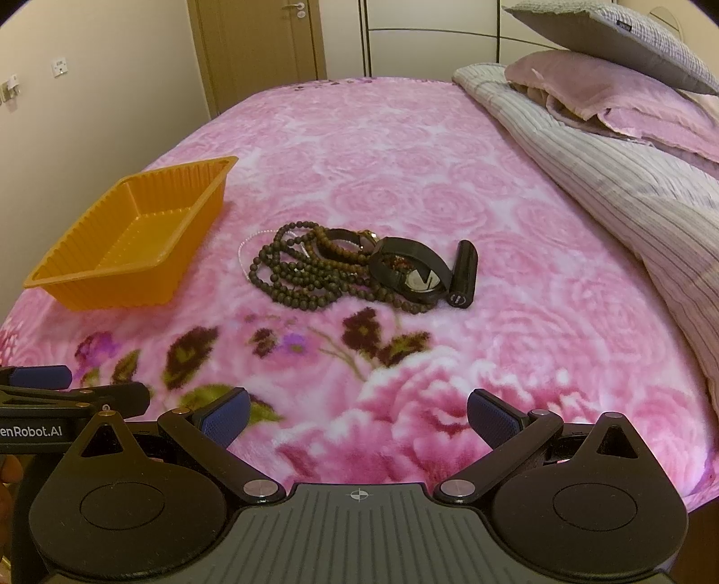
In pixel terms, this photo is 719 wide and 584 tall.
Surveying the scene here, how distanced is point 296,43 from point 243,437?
2322 mm

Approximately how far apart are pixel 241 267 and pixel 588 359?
330 millimetres

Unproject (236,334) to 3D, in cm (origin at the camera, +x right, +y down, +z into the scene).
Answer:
(-9.7, 1.9, 25.6)

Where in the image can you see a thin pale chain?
[239,251]

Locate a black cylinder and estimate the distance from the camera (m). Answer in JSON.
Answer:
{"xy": [463, 274], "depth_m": 0.281}

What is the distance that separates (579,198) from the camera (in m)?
0.386

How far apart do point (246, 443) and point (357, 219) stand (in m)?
0.277

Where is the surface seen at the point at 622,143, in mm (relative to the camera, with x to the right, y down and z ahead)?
(372, -236, 318)

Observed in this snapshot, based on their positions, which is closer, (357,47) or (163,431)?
(163,431)

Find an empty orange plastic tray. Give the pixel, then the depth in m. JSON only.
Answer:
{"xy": [135, 234], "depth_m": 0.387}

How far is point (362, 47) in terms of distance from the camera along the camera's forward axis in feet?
5.416

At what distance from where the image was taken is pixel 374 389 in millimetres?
218

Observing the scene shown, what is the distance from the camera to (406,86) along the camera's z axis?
3.262 ft

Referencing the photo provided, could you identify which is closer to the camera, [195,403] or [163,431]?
[163,431]

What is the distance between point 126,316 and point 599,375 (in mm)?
423

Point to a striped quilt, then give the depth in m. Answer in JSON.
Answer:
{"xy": [629, 180], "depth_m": 0.276}

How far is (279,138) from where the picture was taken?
25.35 inches

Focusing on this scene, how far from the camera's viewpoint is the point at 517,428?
0.300ft

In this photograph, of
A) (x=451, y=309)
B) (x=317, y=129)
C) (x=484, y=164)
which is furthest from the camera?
(x=317, y=129)

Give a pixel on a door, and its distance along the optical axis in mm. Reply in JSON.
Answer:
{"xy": [261, 45], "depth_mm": 1631}

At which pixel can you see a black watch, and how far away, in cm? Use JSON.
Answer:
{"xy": [411, 270], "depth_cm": 29.1}

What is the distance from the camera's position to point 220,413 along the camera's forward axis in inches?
3.95

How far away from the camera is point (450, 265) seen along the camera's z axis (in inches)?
12.22
